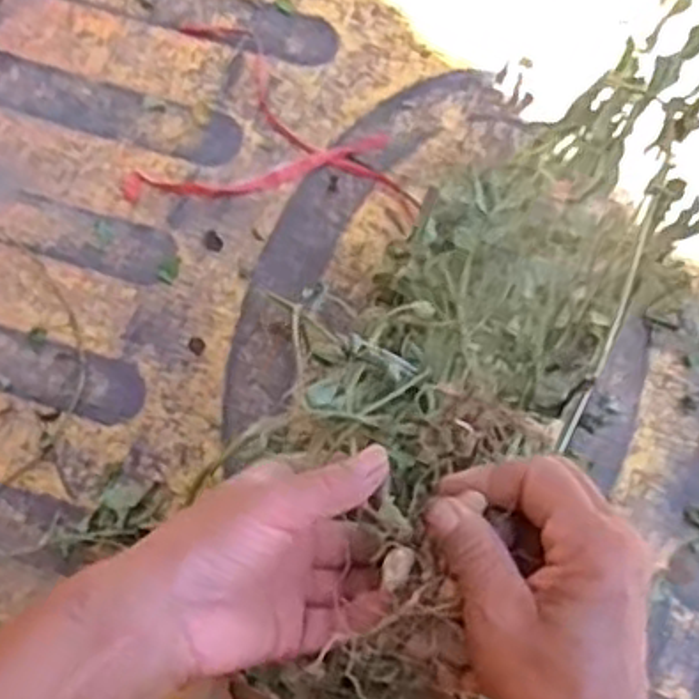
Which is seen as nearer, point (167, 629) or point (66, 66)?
point (167, 629)

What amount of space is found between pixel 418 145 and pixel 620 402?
286 mm

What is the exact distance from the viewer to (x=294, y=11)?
0.945 m

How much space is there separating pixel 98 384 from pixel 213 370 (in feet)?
0.313

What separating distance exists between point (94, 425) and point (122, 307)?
10.6 cm

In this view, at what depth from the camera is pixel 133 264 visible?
844mm

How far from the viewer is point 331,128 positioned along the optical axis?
0.901m

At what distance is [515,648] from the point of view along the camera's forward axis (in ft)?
1.126

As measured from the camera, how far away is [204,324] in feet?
2.714

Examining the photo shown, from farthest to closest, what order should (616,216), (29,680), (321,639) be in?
(616,216) → (321,639) → (29,680)

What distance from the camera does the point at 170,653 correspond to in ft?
1.181

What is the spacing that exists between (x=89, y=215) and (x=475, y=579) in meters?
0.610

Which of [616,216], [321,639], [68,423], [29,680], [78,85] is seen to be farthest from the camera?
[78,85]

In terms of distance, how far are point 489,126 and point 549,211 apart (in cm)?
34.4

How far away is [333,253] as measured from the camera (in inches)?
33.97

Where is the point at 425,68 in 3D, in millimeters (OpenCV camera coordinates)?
(68, -257, 931)

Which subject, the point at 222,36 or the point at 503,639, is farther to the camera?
the point at 222,36

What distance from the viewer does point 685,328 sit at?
0.848 m

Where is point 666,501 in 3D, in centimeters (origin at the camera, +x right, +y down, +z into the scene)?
(25.2, 12.2, 80.6)

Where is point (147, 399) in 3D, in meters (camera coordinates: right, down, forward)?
(-0.164, 0.040, 0.792)

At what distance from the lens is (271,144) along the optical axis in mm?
890

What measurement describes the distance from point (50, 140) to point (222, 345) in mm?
252

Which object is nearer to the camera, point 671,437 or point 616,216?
point 616,216
